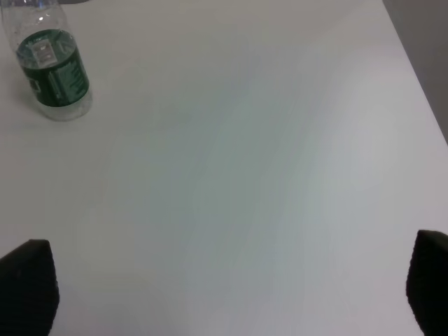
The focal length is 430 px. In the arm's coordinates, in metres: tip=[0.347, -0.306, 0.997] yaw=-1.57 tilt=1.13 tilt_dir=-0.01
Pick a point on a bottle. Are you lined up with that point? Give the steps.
Bottle: at (52, 67)
Spot straight below the gripper: below the image
Gap right in the image ~ -0.145 m
Gap up in the image ~ 0.265 m
Image right, in the arm's axes = (cos(yaw), sin(yaw)) = (cos(-1.57), sin(-1.57)) = (0.001, -1.000)
Image up, in the arm's axes = (-sin(yaw), cos(yaw)) = (1.000, 0.001)
Move = gap right * image right + gap up * image up = -0.145 * (0.001, -1.000) + 0.265 * (1.000, 0.001) = (0.265, 0.145) m
Target = tip + move = (0.347, -0.306) + (0.265, 0.145) = (0.612, -0.161) m
Distance to move = sqrt(0.265**2 + 0.145**2) = 0.302 m
Lined up (within 0.02 m)? 0.302 >= 0.02, so no
